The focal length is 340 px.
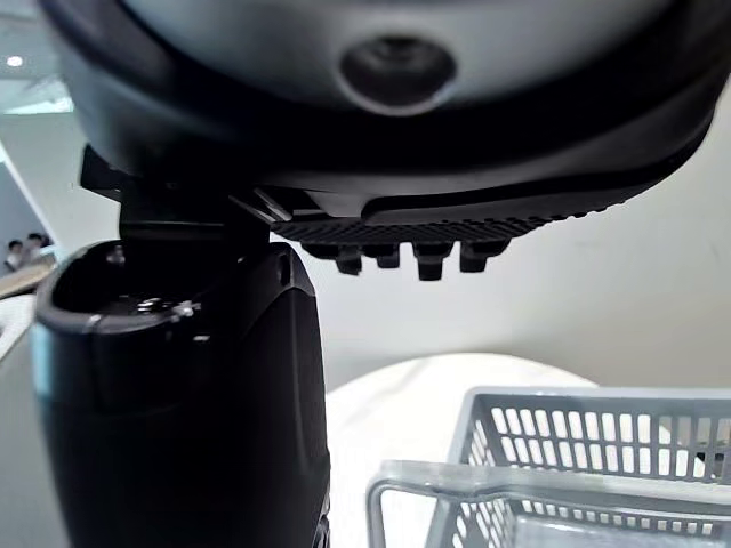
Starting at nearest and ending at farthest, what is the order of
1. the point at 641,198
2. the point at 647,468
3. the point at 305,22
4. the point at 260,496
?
the point at 305,22 → the point at 260,496 → the point at 647,468 → the point at 641,198

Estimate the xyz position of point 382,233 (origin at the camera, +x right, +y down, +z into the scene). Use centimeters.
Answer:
(0.2, -1.1, 8.3)

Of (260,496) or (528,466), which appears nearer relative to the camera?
(260,496)

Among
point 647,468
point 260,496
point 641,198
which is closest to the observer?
point 260,496

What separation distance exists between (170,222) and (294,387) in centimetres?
4.0

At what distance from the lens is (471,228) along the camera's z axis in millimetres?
81

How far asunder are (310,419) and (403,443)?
0.516 meters

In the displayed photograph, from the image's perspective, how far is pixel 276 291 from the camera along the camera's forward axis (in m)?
0.070

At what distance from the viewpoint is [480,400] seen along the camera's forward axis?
38.2cm

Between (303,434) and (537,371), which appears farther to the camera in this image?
(537,371)

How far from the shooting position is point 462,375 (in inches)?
24.37

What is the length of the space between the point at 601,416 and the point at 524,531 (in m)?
0.158

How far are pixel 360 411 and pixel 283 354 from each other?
59.4 cm

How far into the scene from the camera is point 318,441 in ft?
0.269

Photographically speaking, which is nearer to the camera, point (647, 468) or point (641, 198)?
point (647, 468)

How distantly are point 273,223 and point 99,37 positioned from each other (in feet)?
0.129

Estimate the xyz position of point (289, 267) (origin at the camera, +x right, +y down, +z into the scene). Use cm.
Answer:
(-1.8, -0.3, 7.4)

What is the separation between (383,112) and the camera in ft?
0.161

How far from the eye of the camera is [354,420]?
1.998 feet

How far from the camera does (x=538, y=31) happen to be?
41mm

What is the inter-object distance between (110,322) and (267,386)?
0.090ft

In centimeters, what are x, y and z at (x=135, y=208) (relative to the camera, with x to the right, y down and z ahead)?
(-4.2, -1.3, 6.1)

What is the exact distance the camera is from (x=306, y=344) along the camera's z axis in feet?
0.256
